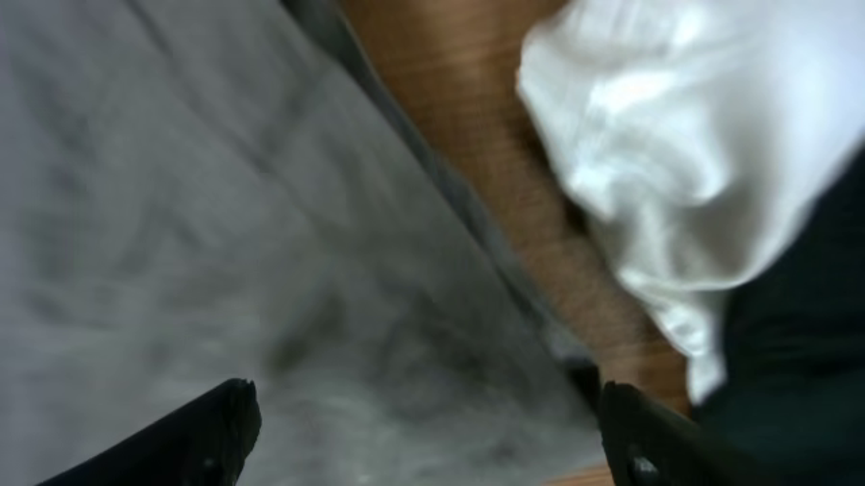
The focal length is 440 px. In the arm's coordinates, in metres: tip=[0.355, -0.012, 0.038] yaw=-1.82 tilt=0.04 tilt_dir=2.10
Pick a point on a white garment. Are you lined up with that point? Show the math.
White garment: at (692, 96)
Where the gripper would land: (433, 290)
Gap right in the picture ≈ 0.047 m
Gap up in the picture ≈ 0.063 m
Picture right, in the arm's axes = (cos(yaw), sin(yaw)) = (cos(-1.82), sin(-1.82)) = (-0.247, -0.969)
Picture up, in the arm's axes = (-sin(yaw), cos(yaw)) = (0.969, -0.247)
Move = gap right × picture right + gap up × picture up = 0.047 × (-0.247, -0.969) + 0.063 × (0.969, -0.247) = (0.049, -0.061) m
Goal = tip + move = (0.355, -0.012) + (0.049, -0.061) = (0.404, -0.073) m
Distance to move = √(0.049² + (-0.061)²) = 0.078 m
Lined up (within 0.02 m)? 0.078 ≥ 0.02, so no
